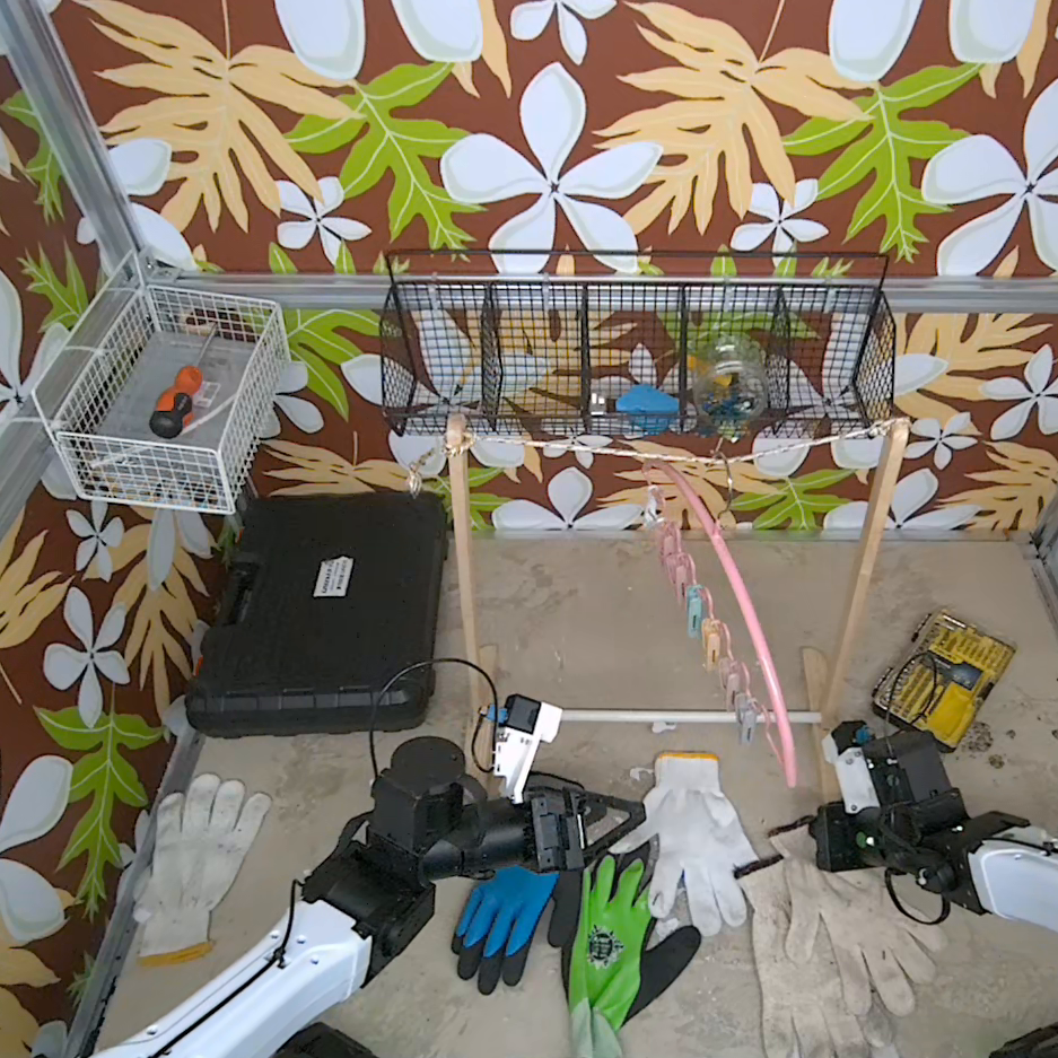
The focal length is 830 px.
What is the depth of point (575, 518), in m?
1.262
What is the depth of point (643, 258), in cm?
93.9
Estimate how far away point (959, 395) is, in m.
1.087
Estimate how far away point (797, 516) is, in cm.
125.0
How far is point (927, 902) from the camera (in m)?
0.889
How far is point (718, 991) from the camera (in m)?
0.834
